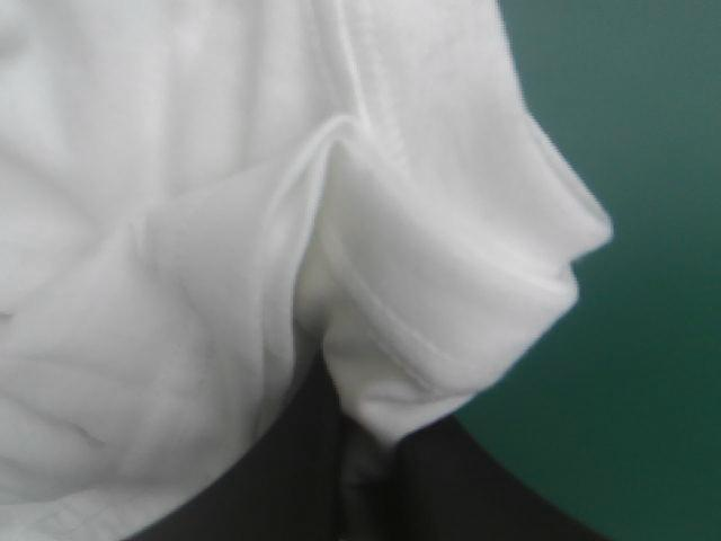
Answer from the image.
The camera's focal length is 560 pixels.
Prompt: distance between the surface at [573, 417] and the surface at [578, 304] in millimetres? Roughly is fine. Tell me briefly.
Response: About 35 mm, straight-line.

Prompt: how far away is the surface at [464, 500] from the surface at [195, 59]
In millimetres, please. Roughly is fine. Tell me briefly.
Response: About 95 mm, straight-line.

Prompt: How far off is the surface at [325, 307] from whoever took this picture in millimetres? Roughly is fine. Answer in a sentence.
Response: That's 110 mm.

Prompt: How far off is the surface at [464, 500] from whoever took this picture in millimetres? Roughly is fine. Answer in a sentence.
Response: That's 68 mm.

Prompt: The surface at [483, 472] is how far from the camera in millimetres? Roughly is fine. Tell me briefly.
Response: Estimated at 75 mm.

Prompt: What's the distance to the surface at [348, 405] from the camera position in millimetres? Roughly is fine. Tell me briefly.
Response: Estimated at 95 mm.

Prompt: Which is further into the scene, the surface at [195, 59] or the surface at [578, 304]? Tell me briefly.
Response: the surface at [578, 304]

